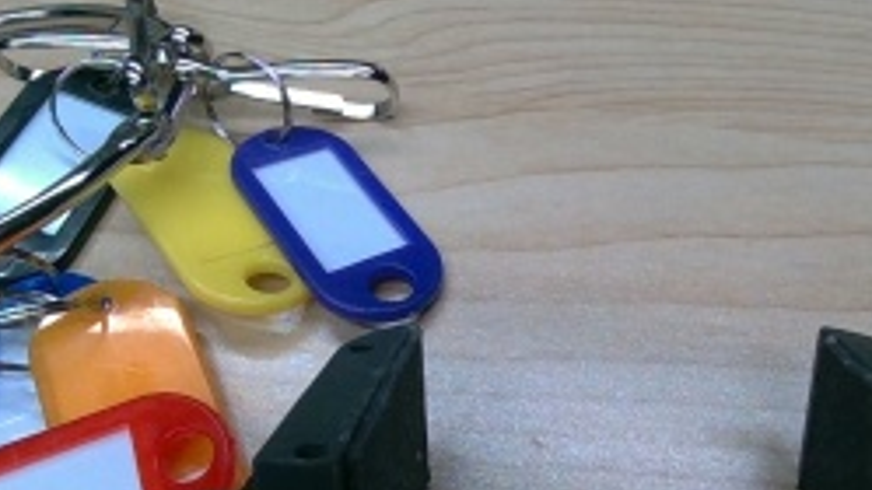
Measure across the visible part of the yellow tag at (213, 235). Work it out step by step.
Real span ≈ 1.5 cm
Edges: (171, 265), (249, 211)
Span in the image = √((249 - 171)² + (265 - 211)²) = 95 px
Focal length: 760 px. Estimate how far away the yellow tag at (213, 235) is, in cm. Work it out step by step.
Depth = focal length · real span / span in the image = 760 · 1.5 / 95 = 12.0 cm
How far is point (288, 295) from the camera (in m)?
0.116
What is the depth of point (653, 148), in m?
0.140
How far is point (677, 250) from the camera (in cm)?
12.9
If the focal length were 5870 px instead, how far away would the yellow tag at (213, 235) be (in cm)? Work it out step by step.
Depth = focal length · real span / span in the image = 5870 · 1.5 / 95 = 92.7 cm
